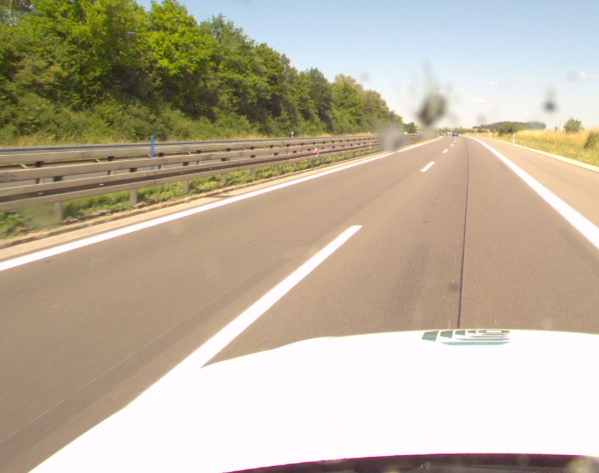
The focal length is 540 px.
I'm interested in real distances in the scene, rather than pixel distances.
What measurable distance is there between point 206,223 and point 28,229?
2.41 meters

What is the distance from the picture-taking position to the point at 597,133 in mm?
30672

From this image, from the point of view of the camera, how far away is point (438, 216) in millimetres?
9422

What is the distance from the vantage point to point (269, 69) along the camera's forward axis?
7001cm

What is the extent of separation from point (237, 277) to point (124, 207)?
6494 millimetres

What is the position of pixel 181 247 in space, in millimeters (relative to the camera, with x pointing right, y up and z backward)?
(-1457, -82, -8185)

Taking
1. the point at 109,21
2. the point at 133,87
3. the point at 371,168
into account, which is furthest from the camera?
the point at 133,87

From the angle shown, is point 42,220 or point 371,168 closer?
point 42,220

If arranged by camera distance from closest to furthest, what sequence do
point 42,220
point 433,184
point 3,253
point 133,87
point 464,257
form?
point 464,257, point 3,253, point 42,220, point 433,184, point 133,87

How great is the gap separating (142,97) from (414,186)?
37.8m

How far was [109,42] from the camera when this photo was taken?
42.2 meters

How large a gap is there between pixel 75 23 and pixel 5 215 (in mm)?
38247

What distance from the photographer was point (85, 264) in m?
7.55

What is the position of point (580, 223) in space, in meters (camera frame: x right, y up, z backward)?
(4.37, 0.08, -7.85)

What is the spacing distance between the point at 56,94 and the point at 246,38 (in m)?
27.3

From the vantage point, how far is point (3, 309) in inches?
231

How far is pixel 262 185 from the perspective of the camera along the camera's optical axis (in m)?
16.9

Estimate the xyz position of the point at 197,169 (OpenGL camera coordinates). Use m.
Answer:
(-2.25, 1.63, -13.97)

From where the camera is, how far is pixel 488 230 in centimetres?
786

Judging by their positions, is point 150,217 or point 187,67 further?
point 187,67

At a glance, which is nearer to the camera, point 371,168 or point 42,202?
point 42,202

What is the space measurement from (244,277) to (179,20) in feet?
162

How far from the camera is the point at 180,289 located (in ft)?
20.0
